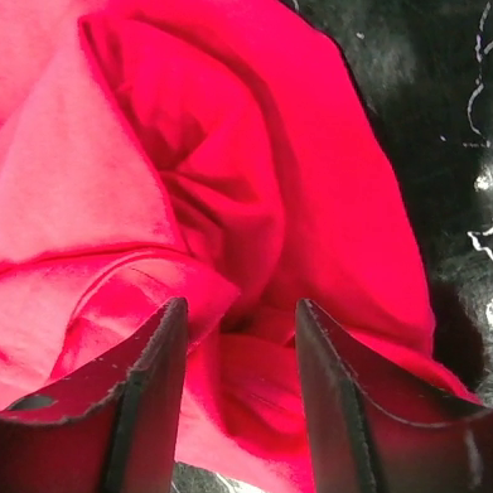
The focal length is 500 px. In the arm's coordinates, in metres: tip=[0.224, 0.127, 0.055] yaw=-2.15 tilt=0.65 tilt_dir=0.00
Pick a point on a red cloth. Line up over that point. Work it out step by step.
Red cloth: pixel (167, 141)
Going straight down, the gripper lands at: (276, 272)
Error right in the image ≈ -0.034 m
Error up in the image ≈ 0.047 m
Image right, in the arm's axes = (cos(yaw), sin(yaw)) = (cos(-2.15), sin(-2.15)) = (-0.547, -0.837)
Image up, in the arm's axes = (-sin(yaw), cos(yaw)) = (0.837, -0.547)
Move = error right × image right + error up × image up = -0.034 × (-0.547, -0.837) + 0.047 × (0.837, -0.547) = (0.058, 0.003) m
New position = tip + move = (0.224, 0.127) + (0.058, 0.003) = (0.282, 0.130) m
Distance to move = √(0.058² + 0.003²) = 0.058 m
Lined up to begin with (within 0.02 m)? 0.058 ≥ 0.02, so no
